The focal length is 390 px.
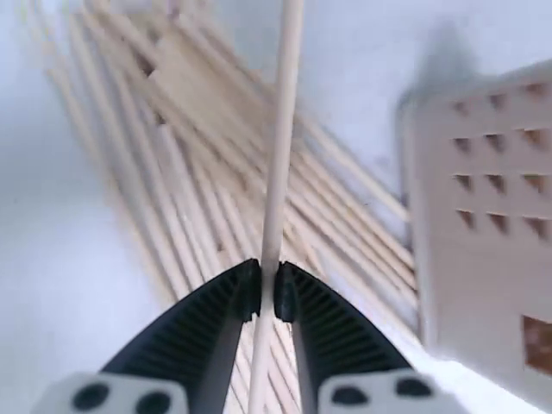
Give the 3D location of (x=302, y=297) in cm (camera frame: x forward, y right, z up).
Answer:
(11.0, 0.5, -2.5)

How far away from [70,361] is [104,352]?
14 mm

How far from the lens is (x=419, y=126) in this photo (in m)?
0.18

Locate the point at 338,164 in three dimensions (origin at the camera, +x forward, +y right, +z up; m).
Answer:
(0.189, 0.026, 0.021)

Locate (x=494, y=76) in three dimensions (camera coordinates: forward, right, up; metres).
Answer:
(0.209, 0.112, 0.070)

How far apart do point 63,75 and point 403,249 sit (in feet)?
0.56

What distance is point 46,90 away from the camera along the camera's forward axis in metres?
0.15

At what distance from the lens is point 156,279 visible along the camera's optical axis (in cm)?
16.9

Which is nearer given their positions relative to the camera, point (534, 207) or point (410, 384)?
point (410, 384)

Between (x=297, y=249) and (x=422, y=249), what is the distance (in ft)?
0.20

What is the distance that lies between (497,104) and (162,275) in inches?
5.81

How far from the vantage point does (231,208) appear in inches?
6.86

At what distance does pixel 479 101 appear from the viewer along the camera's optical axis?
5.71 inches

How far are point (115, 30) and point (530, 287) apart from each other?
0.18 metres

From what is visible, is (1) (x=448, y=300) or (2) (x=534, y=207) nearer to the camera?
(2) (x=534, y=207)

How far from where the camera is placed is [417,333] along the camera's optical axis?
209mm

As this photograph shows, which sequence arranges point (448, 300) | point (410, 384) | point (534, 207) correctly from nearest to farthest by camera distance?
1. point (410, 384)
2. point (534, 207)
3. point (448, 300)

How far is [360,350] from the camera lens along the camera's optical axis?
8.9 centimetres

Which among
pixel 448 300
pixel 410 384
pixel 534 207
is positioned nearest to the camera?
pixel 410 384

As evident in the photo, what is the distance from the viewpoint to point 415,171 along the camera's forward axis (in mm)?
187

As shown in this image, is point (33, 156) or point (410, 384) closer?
point (410, 384)

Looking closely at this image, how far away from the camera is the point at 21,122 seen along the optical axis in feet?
0.49

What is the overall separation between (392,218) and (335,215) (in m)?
0.03
